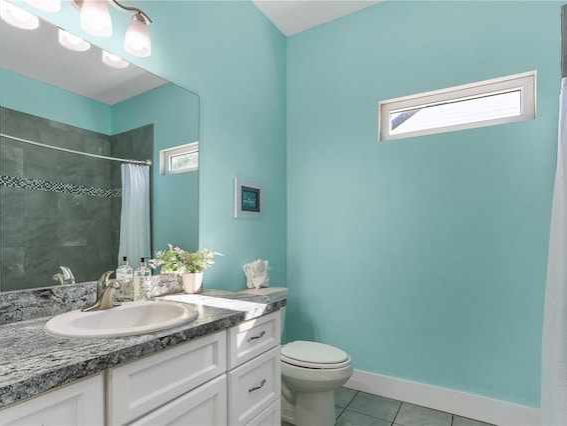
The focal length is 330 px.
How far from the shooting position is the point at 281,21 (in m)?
2.64

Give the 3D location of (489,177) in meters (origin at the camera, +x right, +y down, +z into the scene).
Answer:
(1.27, -0.22, 2.02)

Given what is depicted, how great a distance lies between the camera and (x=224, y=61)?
7.20 feet

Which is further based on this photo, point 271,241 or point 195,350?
point 271,241

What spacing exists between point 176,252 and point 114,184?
0.46 meters

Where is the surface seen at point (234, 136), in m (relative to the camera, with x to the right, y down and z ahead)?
(-0.34, -0.52, 2.26)

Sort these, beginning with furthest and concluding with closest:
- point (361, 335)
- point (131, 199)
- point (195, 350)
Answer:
1. point (361, 335)
2. point (131, 199)
3. point (195, 350)

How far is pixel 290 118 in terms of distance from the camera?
279 centimetres

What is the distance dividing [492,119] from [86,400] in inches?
95.8

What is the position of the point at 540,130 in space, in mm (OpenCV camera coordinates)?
(1485, -475, 1889)

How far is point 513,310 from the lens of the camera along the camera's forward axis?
1.94 m

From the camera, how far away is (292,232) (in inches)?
108

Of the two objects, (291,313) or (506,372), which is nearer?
(506,372)

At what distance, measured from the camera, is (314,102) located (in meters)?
2.67

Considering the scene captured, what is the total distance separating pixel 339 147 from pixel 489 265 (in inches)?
50.6

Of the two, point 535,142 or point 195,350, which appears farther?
point 535,142

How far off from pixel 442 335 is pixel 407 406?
0.53m

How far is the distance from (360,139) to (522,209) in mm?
1114

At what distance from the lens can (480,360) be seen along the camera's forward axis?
2.03 metres

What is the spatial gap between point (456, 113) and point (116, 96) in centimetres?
205

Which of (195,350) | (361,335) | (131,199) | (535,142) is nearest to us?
(195,350)

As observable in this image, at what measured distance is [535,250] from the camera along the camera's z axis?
6.23 ft

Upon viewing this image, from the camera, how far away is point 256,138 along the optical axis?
2459 mm
